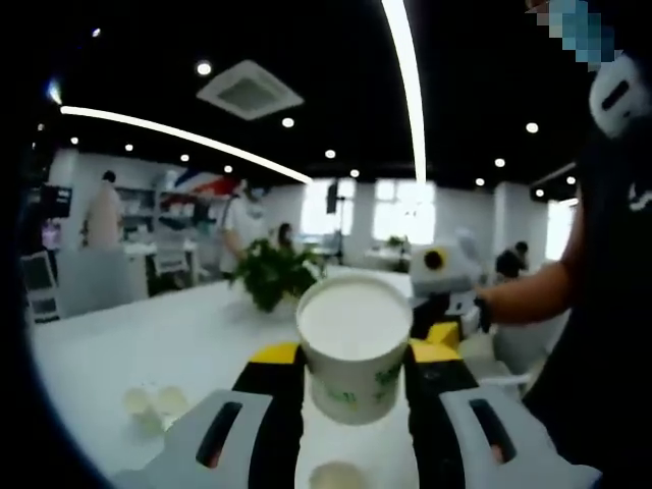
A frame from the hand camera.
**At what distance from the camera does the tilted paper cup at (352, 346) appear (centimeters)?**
8.3 cm.

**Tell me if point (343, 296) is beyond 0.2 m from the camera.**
No.

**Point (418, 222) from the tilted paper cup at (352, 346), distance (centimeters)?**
541.8 cm.

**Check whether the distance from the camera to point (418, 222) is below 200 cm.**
No.

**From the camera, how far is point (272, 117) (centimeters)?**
310.5 cm.

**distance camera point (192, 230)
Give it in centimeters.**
402.0 cm.

